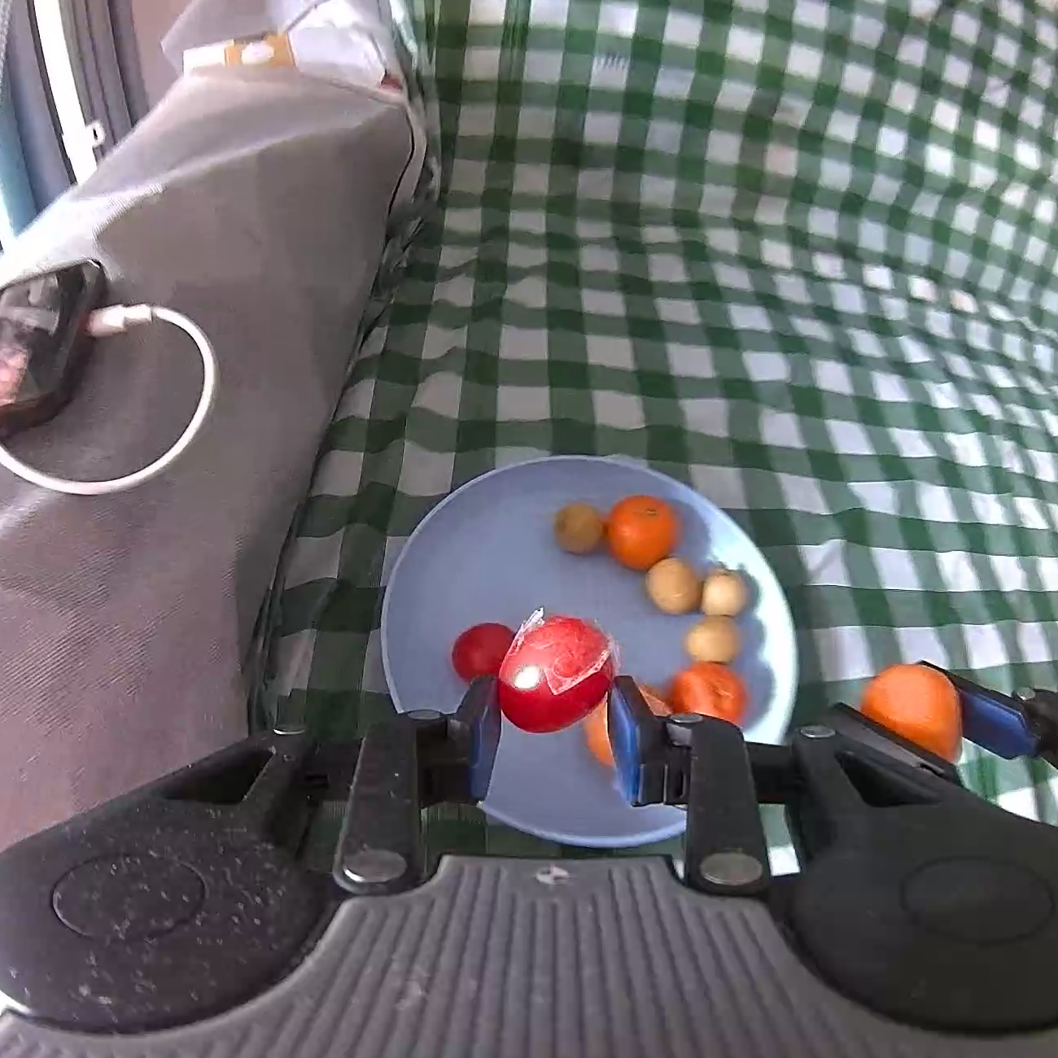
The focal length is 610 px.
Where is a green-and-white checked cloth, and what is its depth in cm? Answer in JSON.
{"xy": [858, 325], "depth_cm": 47.7}
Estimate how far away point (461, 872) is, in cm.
5.9
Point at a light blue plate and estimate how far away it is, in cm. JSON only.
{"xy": [458, 560], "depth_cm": 29.2}
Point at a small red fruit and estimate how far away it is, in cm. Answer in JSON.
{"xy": [481, 648], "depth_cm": 25.8}
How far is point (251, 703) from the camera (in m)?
0.233
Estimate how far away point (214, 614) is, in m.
0.184
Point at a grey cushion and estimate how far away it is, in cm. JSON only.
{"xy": [166, 406], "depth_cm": 17.6}
